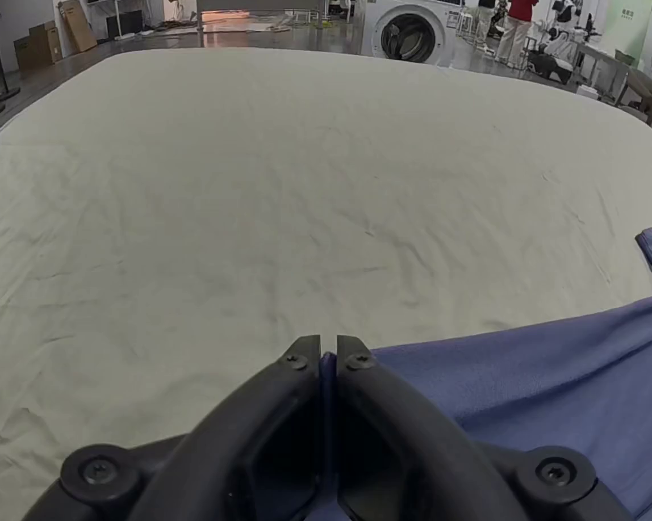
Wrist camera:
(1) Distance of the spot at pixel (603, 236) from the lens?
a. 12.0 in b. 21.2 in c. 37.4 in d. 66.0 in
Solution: a
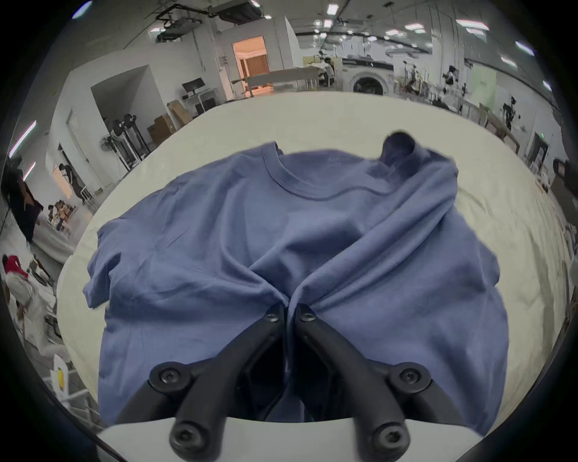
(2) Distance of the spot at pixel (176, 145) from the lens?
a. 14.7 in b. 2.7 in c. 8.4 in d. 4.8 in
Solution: a
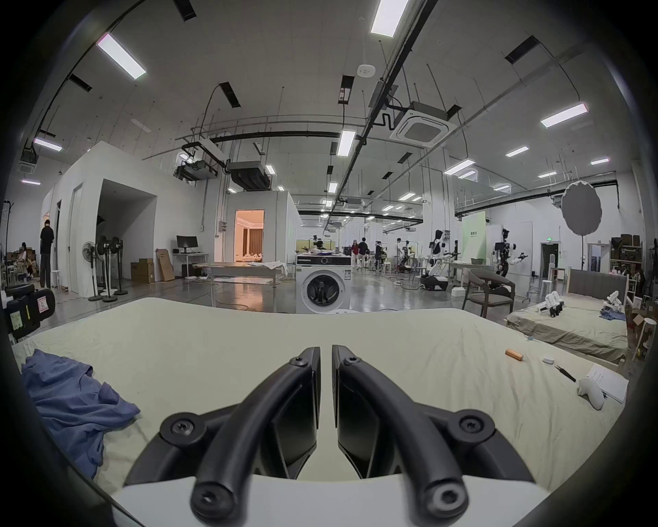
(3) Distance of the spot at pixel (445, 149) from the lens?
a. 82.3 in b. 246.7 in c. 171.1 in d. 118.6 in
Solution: b
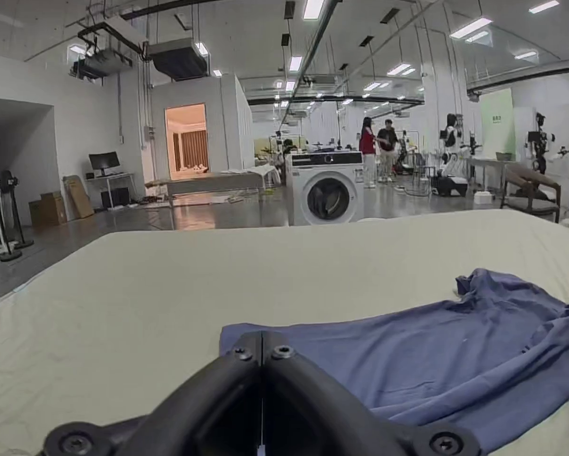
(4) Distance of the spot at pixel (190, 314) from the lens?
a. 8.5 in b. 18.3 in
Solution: b
